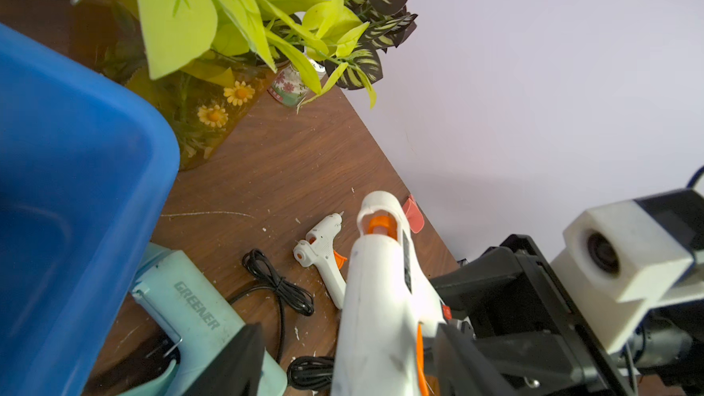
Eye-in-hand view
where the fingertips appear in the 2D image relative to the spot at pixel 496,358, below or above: above
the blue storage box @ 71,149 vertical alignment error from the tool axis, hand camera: 2.6 cm up
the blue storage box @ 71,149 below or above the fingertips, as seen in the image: above
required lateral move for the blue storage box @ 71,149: left
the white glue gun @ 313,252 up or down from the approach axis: down
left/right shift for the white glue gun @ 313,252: 4.0 cm left
